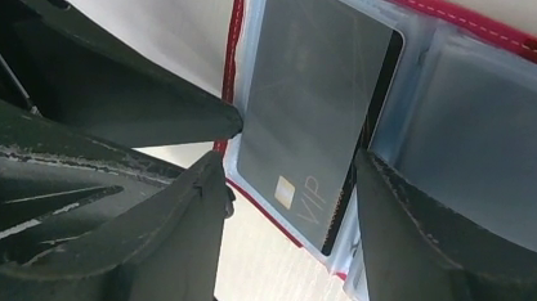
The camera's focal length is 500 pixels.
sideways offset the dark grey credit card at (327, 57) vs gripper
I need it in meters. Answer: right 0.011
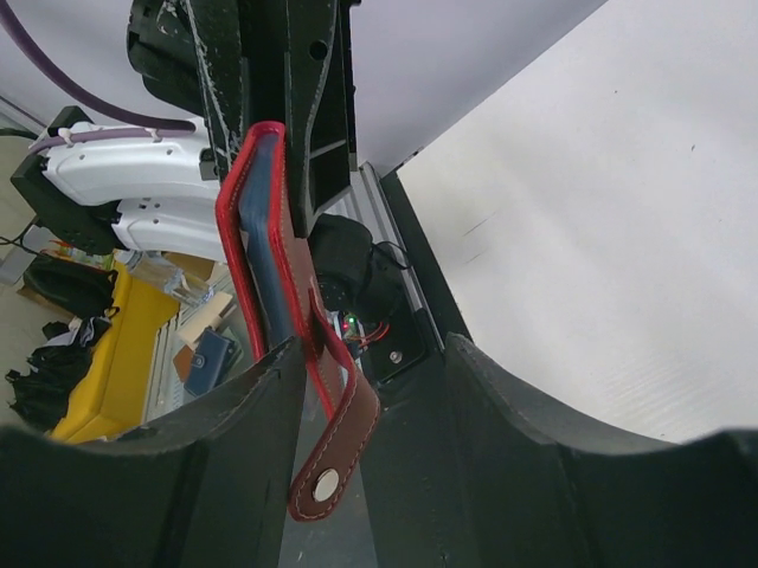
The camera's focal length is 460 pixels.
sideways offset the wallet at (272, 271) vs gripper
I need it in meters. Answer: left 0.029
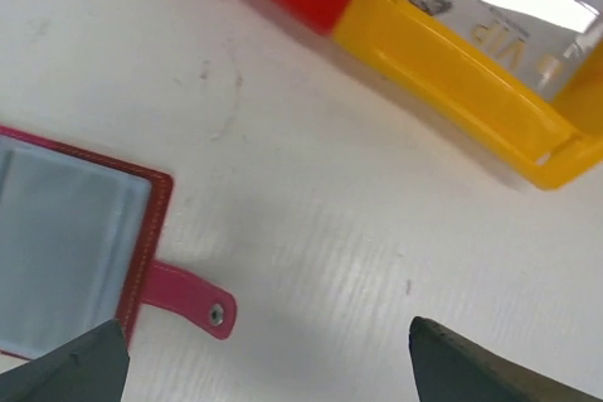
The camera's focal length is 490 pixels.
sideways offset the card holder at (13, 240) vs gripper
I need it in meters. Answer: left 0.117
